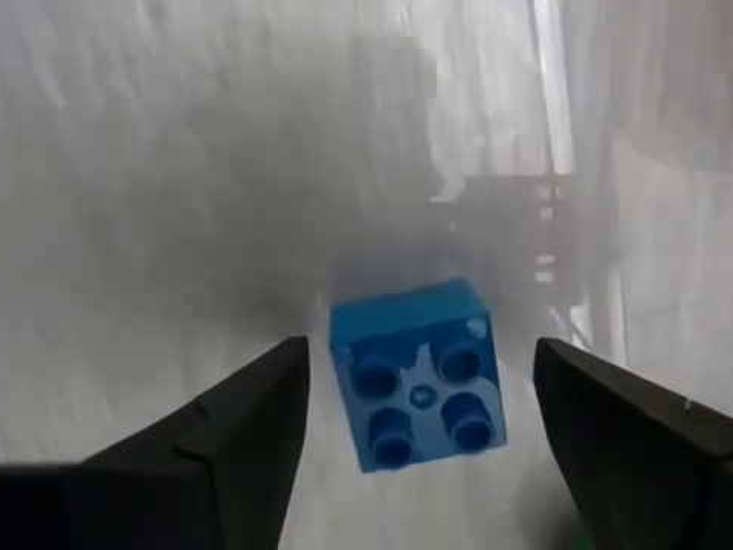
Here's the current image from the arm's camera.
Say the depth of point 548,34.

9.9 cm

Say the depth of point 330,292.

11.5 cm

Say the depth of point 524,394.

12.6 cm

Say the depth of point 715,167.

10.9 cm

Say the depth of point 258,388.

7.7 cm

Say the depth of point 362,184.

10.8 cm

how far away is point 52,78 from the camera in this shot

9.9 cm

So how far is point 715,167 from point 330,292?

9.2 cm

